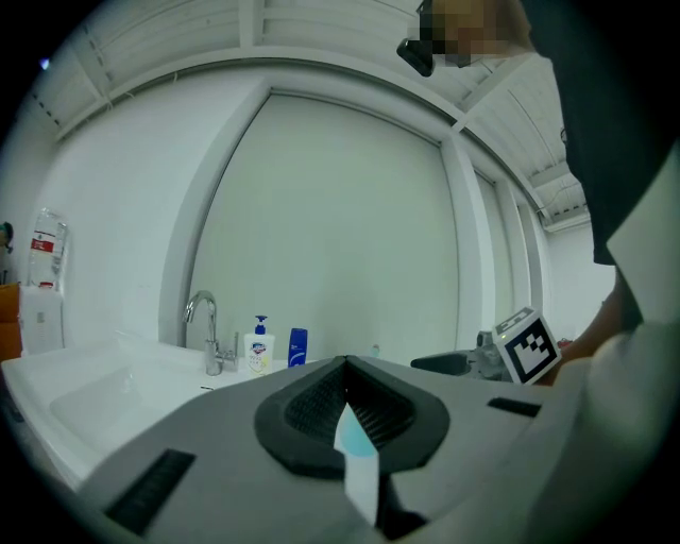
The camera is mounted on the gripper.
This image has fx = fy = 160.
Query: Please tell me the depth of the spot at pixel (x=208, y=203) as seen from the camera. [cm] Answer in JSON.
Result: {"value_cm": 59.3}
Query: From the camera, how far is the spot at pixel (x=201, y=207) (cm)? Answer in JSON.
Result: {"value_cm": 54.9}
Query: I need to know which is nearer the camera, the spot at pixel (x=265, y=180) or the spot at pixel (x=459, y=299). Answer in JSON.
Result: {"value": "spot at pixel (x=265, y=180)"}
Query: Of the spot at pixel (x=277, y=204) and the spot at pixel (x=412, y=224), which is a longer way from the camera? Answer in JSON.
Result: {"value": "spot at pixel (x=412, y=224)"}
